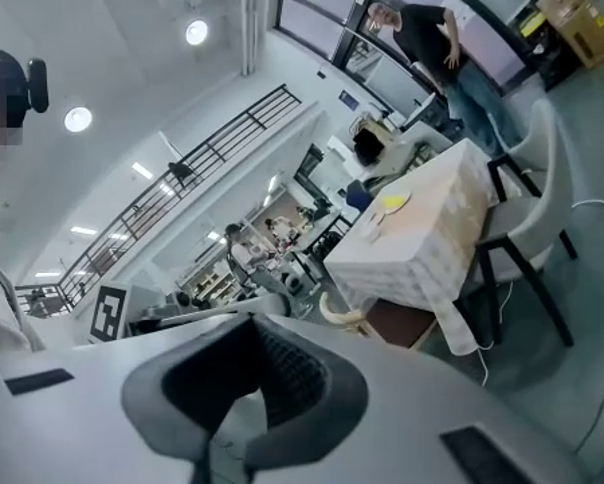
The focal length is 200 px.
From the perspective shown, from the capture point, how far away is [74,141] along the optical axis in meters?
2.251

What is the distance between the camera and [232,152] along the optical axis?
4.061m

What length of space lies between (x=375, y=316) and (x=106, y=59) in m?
5.389

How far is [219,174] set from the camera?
11.942ft

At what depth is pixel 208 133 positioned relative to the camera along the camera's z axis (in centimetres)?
398.9

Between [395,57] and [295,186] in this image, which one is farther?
[295,186]

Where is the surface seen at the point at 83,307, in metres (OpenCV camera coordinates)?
(-4.511, 1.622, 2.753)

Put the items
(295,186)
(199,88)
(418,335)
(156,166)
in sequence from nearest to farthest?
(418,335) < (199,88) < (156,166) < (295,186)

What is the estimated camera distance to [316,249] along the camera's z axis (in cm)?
337.8

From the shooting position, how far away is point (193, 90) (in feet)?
12.759

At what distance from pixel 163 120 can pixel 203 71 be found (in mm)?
1674

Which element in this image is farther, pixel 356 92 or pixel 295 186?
pixel 295 186

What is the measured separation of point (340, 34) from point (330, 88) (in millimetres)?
1133

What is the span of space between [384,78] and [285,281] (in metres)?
4.238

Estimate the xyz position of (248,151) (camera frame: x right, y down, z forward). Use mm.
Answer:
(-1053, -1883, 3841)

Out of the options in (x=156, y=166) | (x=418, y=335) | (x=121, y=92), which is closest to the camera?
(x=418, y=335)

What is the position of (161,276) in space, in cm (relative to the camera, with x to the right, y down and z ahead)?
(-267.6, 74.5, 335.3)

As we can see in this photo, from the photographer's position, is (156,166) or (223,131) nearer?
(223,131)

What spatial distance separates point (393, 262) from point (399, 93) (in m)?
4.152

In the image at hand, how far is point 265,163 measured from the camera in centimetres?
438.3

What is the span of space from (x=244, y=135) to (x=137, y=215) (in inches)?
122.54

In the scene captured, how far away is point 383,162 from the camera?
358.5 cm

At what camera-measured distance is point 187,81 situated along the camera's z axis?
3544 millimetres
